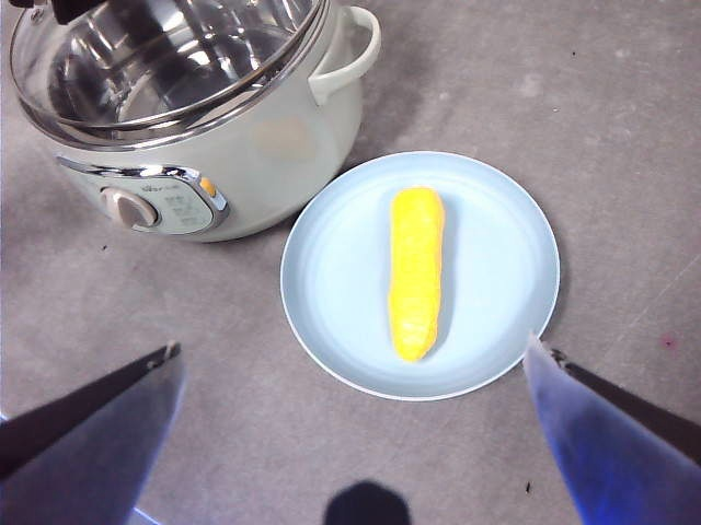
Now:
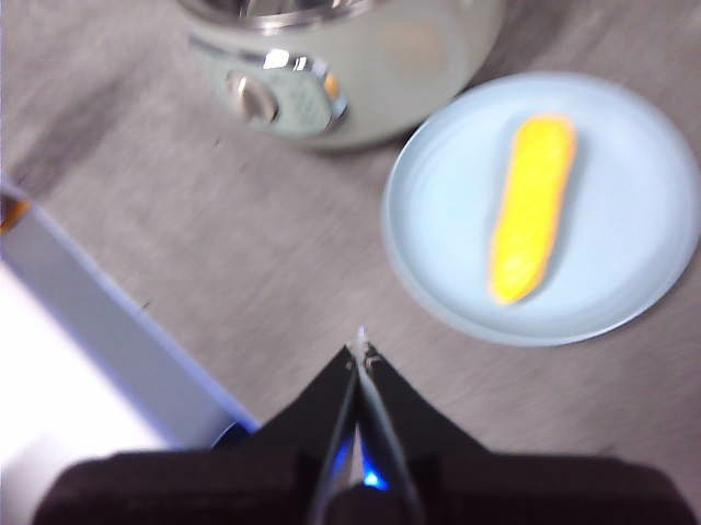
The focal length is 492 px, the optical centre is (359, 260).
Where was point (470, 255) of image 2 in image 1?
[371, 322]
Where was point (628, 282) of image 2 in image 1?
[511, 324]
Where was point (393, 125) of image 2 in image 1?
[277, 212]
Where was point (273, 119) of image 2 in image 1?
[158, 222]
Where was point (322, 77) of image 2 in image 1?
[197, 180]
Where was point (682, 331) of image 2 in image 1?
hidden
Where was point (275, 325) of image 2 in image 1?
[187, 428]
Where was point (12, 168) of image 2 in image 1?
out of view
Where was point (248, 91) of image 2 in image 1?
[123, 202]
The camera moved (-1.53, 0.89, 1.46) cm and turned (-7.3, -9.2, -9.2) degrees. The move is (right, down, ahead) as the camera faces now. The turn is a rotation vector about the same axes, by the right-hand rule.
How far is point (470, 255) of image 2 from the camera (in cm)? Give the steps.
Same point in image 1: (371, 322)
Lens distortion: small
Without the rotation = (371, 322) rotated by (7.3, 9.2, 9.2) degrees = (445, 267)
Parallax in x = 445 − 470 = -25 px
Pixels from centre = 445 − 359 = 86 px
Depth = (focal length × move right − pixels from centre × move ahead) ÷ parallax = (492 × (-1.53) − 86 × 1.46) ÷ (-25) = (-752.76 − 125.56) ÷ (-25) = -878.32 ÷ (-25) = 35.1 cm
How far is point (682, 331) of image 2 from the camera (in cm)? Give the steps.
Same point in image 1: hidden, so can't triangulate
Estimated depth ≈ 30.6 cm
